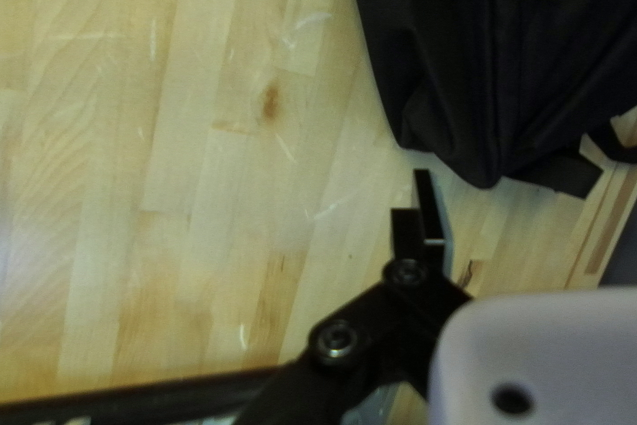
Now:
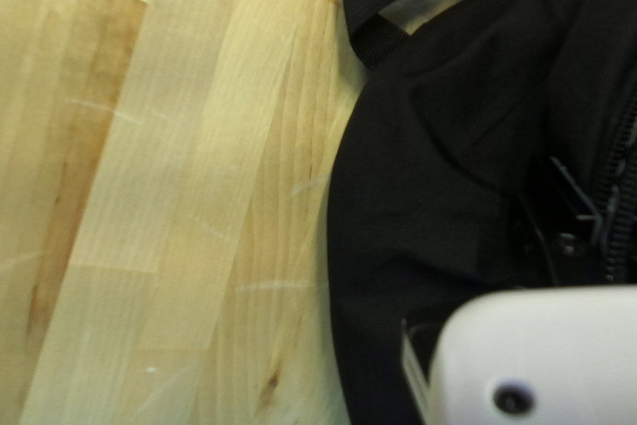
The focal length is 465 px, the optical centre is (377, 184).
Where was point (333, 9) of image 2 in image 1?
out of view
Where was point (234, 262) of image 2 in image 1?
out of view
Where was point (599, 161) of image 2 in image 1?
moved
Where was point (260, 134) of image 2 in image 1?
out of view
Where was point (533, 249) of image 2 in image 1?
on the gripper
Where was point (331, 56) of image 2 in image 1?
out of view
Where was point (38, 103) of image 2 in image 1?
out of view
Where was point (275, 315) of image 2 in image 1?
out of view
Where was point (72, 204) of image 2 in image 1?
out of view
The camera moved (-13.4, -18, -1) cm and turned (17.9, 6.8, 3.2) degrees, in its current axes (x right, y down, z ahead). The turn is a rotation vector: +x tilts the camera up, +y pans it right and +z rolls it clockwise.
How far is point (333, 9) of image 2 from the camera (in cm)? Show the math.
Match in image 1: out of view, so can't triangulate
Estimated depth ≈ 21.6 cm
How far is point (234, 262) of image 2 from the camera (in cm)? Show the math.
Match in image 1: out of view, so can't triangulate
Estimated depth ≈ 19.5 cm
